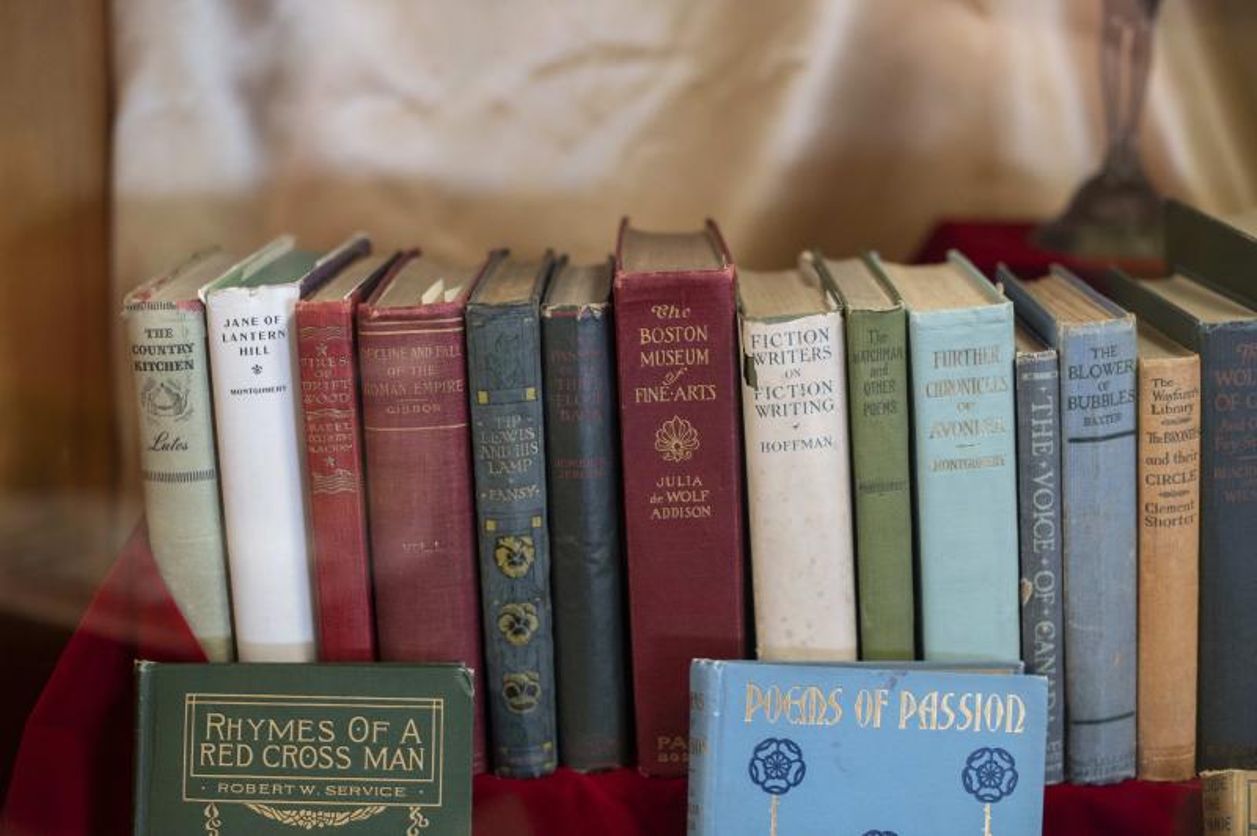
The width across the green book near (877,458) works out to 2.0 cm.
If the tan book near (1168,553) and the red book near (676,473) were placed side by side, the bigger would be the red book.
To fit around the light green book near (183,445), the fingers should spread 2.7 cm.
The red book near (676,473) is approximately 4.3 cm in width.
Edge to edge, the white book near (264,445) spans 3.2 cm.
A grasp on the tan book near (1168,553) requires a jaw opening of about 2.2 cm.
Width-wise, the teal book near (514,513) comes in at 2.7 cm.
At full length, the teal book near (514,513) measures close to 20.1 cm.
